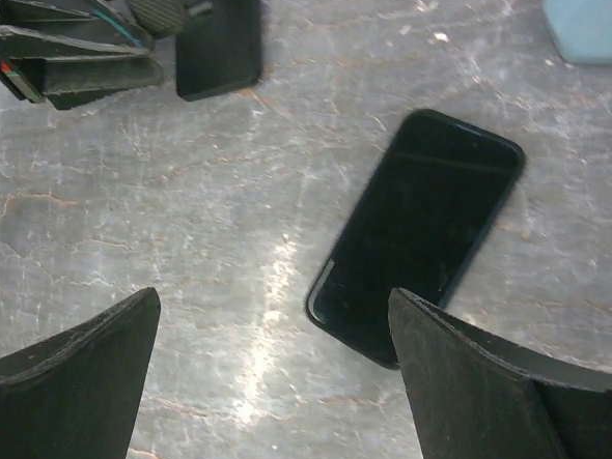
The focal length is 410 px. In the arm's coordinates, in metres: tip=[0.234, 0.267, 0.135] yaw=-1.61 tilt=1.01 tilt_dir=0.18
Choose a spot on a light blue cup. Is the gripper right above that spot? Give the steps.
Light blue cup: at (578, 16)
Spot straight below the gripper: (332, 294)
Gap right in the picture: about 0.129 m
Gap up in the picture: about 0.131 m
Picture right, in the arm's axes = (cos(yaw), sin(yaw)) = (cos(-1.61), sin(-1.61)) = (-0.039, -0.999)
Picture up, in the arm's axes = (-sin(yaw), cos(yaw)) = (0.999, -0.039)
Move = gap right * picture right + gap up * picture up = 0.129 * (-0.039, -0.999) + 0.131 * (0.999, -0.039) = (0.126, -0.134) m
New position = tip + move = (0.234, 0.267) + (0.126, -0.134) = (0.360, 0.133) m
Length of the move = sqrt(0.126^2 + (-0.134)^2) = 0.184 m
Lined up (within 0.02 m)? 0.184 >= 0.02, so no
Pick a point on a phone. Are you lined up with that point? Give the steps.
Phone: at (442, 181)
Spot straight below the gripper: (332, 294)
Gap right in the picture: about 0.067 m
Gap up in the picture: about 0.066 m
Picture right, in the arm's axes = (cos(yaw), sin(yaw)) = (cos(-1.61), sin(-1.61)) = (-0.039, -0.999)
Picture up, in the arm's axes = (-sin(yaw), cos(yaw)) = (0.999, -0.039)
Move = gap right * picture right + gap up * picture up = 0.067 * (-0.039, -0.999) + 0.066 * (0.999, -0.039) = (0.063, -0.070) m
New position = tip + move = (0.234, 0.267) + (0.063, -0.070) = (0.297, 0.197) m
Length of the move = sqrt(0.063^2 + (-0.070)^2) = 0.094 m
Lined up (within 0.02 m)? 0.094 >= 0.02, so no
